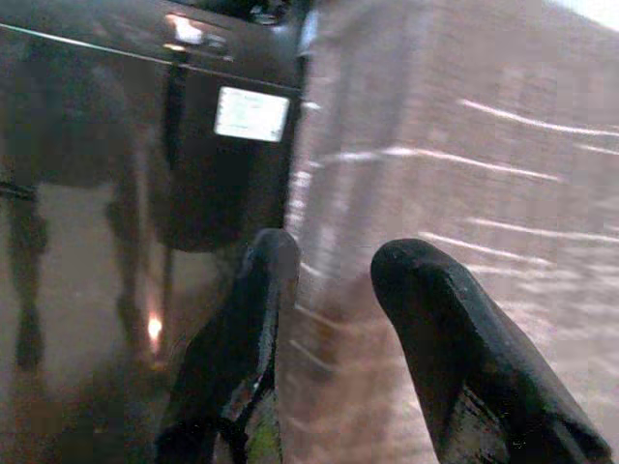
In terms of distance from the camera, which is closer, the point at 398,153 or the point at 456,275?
the point at 456,275

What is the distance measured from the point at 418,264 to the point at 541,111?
0.172m

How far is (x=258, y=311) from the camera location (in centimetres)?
6.5

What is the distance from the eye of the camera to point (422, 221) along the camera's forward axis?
0.189m

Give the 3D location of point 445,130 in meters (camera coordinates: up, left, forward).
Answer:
(0.046, -0.064, 0.185)

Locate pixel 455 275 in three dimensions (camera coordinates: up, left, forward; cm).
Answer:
(-0.9, -2.7, 7.4)

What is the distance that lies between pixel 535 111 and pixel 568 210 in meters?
0.059

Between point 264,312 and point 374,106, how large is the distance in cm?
13.4

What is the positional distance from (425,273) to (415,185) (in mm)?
116

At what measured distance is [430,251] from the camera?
9.1cm

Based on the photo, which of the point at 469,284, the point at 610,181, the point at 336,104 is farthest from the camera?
the point at 610,181

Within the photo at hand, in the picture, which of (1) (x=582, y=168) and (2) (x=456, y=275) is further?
(1) (x=582, y=168)

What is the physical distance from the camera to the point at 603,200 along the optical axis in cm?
22.3

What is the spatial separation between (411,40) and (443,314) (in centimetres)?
14.8

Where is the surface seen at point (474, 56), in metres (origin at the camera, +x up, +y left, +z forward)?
(0.082, -0.079, 0.187)

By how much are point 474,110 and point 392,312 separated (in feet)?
0.442

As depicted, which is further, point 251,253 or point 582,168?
point 582,168

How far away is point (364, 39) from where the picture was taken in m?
0.169

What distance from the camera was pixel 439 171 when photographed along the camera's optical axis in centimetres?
18.7

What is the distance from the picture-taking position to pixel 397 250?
0.094 meters

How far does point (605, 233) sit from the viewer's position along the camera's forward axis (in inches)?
8.93

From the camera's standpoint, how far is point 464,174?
19.2 cm

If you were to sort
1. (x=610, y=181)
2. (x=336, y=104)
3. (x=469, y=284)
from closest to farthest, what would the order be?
(x=469, y=284), (x=336, y=104), (x=610, y=181)
